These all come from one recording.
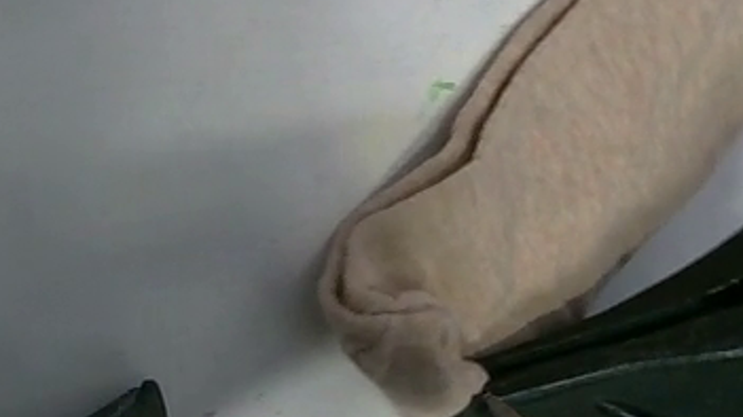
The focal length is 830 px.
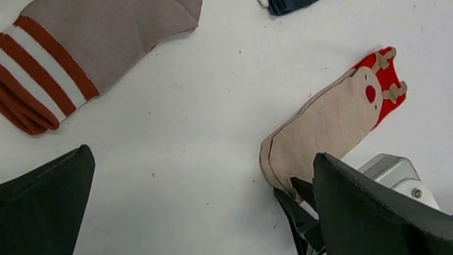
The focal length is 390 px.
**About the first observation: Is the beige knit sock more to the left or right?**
right

